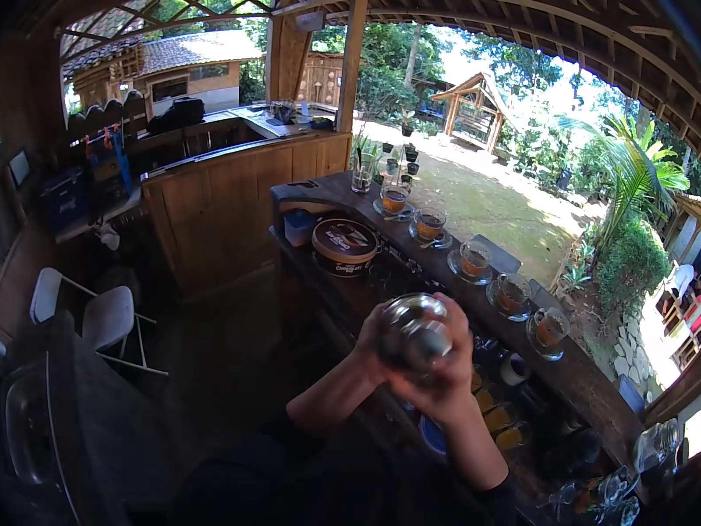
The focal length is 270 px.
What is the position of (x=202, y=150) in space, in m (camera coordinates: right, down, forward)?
(-1.445, -1.125, 2.202)

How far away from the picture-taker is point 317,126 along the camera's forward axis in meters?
1.646

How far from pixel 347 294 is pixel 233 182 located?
97.9 cm

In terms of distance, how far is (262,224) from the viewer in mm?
1645

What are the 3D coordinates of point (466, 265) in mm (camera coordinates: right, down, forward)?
(300, 6, 655)

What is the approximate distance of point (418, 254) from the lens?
0.723m

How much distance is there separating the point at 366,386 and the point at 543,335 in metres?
0.473

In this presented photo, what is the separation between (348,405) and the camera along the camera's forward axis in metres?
0.332

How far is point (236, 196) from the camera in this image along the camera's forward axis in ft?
4.572

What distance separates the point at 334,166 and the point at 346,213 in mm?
831

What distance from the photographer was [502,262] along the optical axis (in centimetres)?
120.4

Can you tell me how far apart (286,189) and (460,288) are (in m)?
0.637

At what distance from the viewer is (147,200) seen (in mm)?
1063

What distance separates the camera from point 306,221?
0.844m

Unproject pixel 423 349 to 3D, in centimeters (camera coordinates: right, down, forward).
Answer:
(5.8, 6.8, 20.1)

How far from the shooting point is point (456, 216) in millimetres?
3851

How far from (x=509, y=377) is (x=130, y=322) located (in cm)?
158.6
